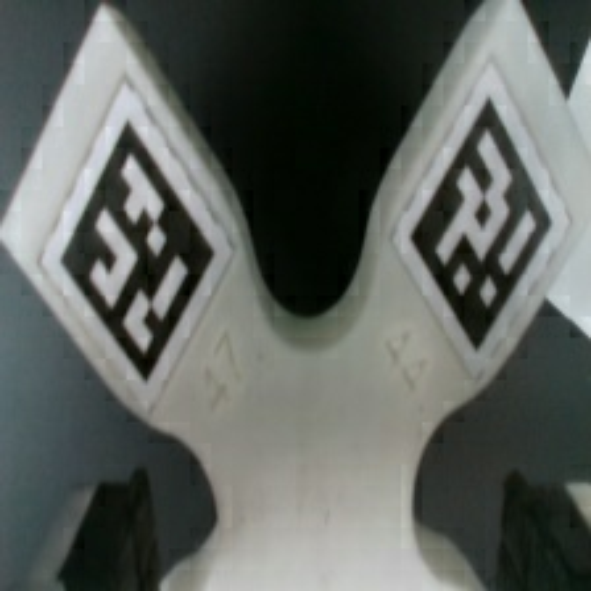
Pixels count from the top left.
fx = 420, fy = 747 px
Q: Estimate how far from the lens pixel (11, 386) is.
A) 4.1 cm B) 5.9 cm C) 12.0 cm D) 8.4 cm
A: C
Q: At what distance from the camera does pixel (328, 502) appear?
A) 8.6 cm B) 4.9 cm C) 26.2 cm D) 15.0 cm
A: A
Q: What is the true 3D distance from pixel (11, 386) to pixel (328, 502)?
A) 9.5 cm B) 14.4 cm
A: A
